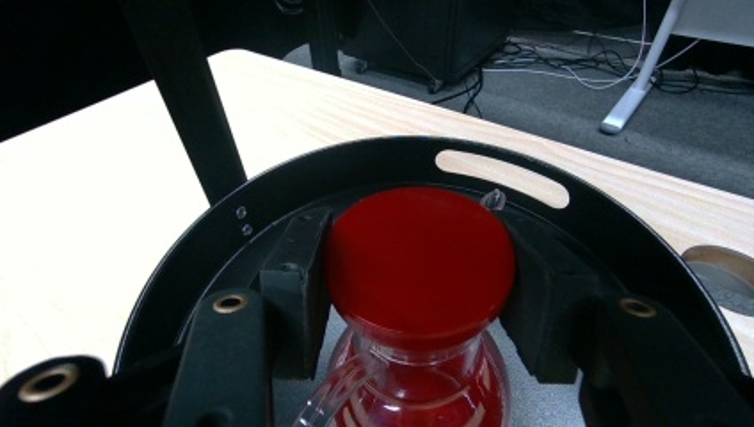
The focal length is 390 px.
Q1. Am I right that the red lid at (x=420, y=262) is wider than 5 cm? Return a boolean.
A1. False

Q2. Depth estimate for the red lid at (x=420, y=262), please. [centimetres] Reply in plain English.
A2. Along the camera's viewing axis, the red lid at (x=420, y=262) is 8.1 cm out.

